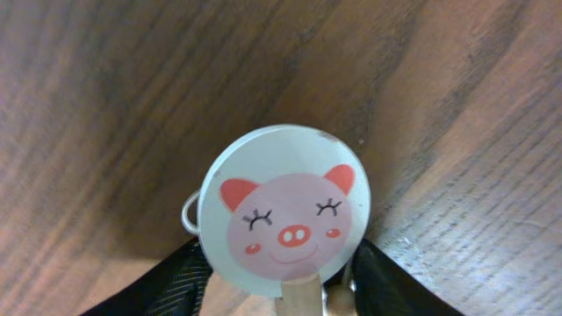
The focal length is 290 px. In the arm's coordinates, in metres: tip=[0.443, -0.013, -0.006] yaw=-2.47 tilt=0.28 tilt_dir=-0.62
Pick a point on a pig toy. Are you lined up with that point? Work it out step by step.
Pig toy: pixel (290, 225)
Spot straight below the gripper: (277, 261)
Offset right in the image ≈ 0.004 m
Offset up in the image ≈ 0.018 m
Image right, in the arm's axes = (cos(yaw), sin(yaw)) = (cos(-2.47), sin(-2.47)) = (-0.783, -0.622)
Image up, in the arm's axes = (-sin(yaw), cos(yaw)) = (0.622, -0.783)
Move = offset right · image right + offset up · image up = 0.004 · (-0.783, -0.622) + 0.018 · (0.622, -0.783) = (0.008, -0.017) m
New position = tip + move = (0.443, -0.013) + (0.008, -0.017) = (0.451, -0.030) m
Distance to move = √(0.008² + (-0.017)²) = 0.019 m
Lined up (within 0.02 m)? 0.019 < 0.02, so yes
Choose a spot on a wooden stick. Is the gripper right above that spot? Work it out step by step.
Wooden stick: pixel (299, 303)
Spot straight below the gripper: (277, 261)
Offset right in the image ≈ 0.008 m
Offset up in the image ≈ -0.008 m
Image right, in the arm's axes = (cos(yaw), sin(yaw)) = (cos(-2.47), sin(-2.47)) = (-0.783, -0.622)
Image up, in the arm's axes = (-sin(yaw), cos(yaw)) = (0.622, -0.783)
Move = offset right · image right + offset up · image up = 0.008 · (-0.783, -0.622) + (-0.008) · (0.622, -0.783) = (-0.011, 0.001) m
New position = tip + move = (0.443, -0.013) + (-0.011, 0.001) = (0.432, -0.012) m
Distance to move = √((-0.011)² + 0.001²) = 0.011 m
Lined up (within 0.02 m)? 0.011 < 0.02, so yes
